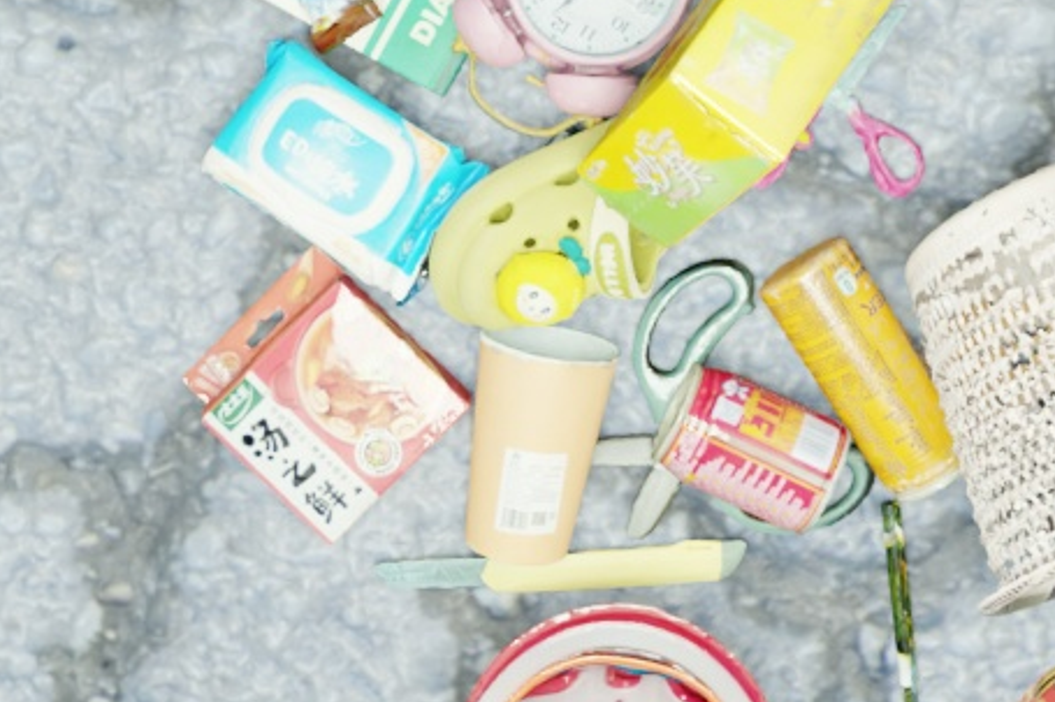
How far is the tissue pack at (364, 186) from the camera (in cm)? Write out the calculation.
Edges: (241, 103), (434, 235)
Actual size across the line of sight ~ 12.8 cm
Size in the image = sqrt((434 - 241)**2 + (235 - 103)**2) = 234 px
Focal length ~ 2130 px
Depth = focal length * actual size / size in the image = 2130 * 12.8 / 234 = 116.5 cm
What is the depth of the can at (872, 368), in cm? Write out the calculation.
Edges: (796, 256), (944, 485)
Actual size across the line of sight ~ 15.2 cm
Size in the image = sqrt((944 - 796)**2 + (485 - 256)**2) = 273 px
Depth = focal length * actual size / size in the image = 2130 * 15.2 / 273 = 118.6 cm
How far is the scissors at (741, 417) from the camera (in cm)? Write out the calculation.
Edges: (667, 278), (819, 525)
Actual size across the line of sight ~ 16.5 cm
Size in the image = sqrt((819 - 667)**2 + (525 - 278)**2) = 290 px
Depth = focal length * actual size / size in the image = 2130 * 16.5 / 290 = 121.2 cm
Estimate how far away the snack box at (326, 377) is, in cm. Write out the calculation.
Edges: (244, 310), (406, 472)
Actual size across the line of sight ~ 12.8 cm
Size in the image = sqrt((406 - 244)**2 + (472 - 310)**2) = 229 px
Depth = focal length * actual size / size in the image = 2130 * 12.8 / 229 = 119.1 cm
